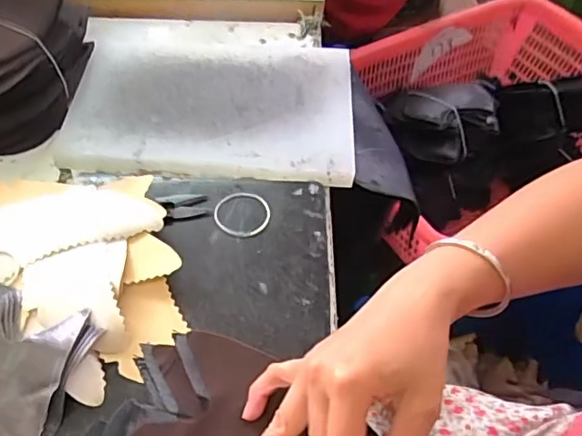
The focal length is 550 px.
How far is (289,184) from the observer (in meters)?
0.517

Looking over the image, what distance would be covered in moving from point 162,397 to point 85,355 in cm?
7.3

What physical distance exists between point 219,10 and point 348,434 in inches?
21.81

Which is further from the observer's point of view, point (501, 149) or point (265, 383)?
point (501, 149)

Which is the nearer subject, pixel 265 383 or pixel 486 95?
pixel 265 383

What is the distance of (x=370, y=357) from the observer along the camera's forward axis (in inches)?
12.02

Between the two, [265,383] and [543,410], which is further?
[543,410]

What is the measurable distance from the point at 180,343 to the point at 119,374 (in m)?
0.054

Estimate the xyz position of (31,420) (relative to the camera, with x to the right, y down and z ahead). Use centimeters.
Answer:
(-17.7, 13.8, 35.5)

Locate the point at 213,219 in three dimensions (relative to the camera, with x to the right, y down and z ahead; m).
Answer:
(-0.070, 0.001, 0.485)

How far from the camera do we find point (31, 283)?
0.417 metres

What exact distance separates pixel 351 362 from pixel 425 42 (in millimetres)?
766

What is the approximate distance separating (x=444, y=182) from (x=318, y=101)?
34.5cm

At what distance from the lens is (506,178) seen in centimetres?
94.5

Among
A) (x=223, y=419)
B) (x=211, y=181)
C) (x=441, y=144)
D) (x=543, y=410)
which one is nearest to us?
(x=223, y=419)

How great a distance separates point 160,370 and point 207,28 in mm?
456

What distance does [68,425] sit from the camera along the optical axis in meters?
0.364

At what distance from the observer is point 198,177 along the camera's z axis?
52.5 cm

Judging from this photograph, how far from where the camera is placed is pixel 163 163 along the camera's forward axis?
0.524 meters

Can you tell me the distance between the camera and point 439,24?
94.6 cm

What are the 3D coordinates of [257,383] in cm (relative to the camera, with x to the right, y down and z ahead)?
(-2.2, 10.9, 35.9)

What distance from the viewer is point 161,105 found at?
1.865 ft

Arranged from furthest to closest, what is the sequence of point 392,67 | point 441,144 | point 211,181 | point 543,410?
point 392,67, point 441,144, point 211,181, point 543,410
